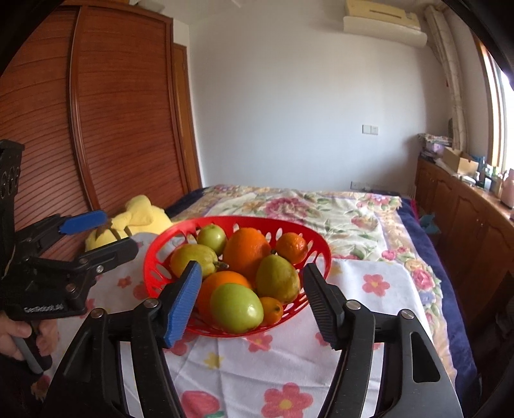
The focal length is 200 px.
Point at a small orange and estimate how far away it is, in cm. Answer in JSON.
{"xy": [291, 247], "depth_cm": 26.1}
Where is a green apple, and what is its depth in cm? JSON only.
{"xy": [236, 308], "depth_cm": 16.2}
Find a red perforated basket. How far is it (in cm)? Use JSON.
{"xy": [157, 276], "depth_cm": 23.8}
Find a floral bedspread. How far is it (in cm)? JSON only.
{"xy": [359, 225], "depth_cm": 92.0}
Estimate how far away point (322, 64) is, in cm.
140.5
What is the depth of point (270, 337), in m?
0.224
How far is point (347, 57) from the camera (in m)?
1.277
